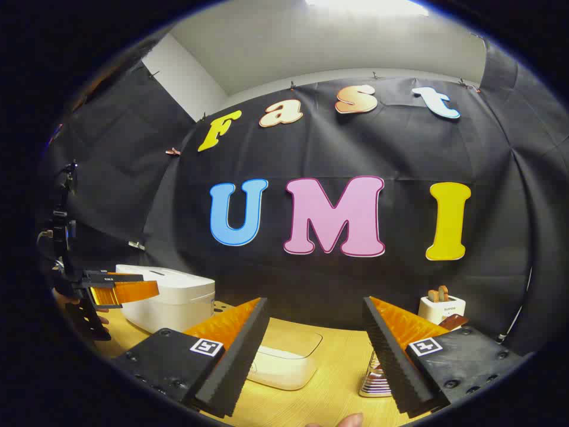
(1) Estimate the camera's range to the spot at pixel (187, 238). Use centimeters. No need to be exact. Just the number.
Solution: 90
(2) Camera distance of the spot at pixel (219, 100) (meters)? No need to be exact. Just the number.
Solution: 1.73
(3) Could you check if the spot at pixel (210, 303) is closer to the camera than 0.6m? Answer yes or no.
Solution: yes
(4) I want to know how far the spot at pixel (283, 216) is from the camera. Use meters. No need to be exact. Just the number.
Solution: 0.70
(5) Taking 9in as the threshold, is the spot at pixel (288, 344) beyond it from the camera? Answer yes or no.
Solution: yes
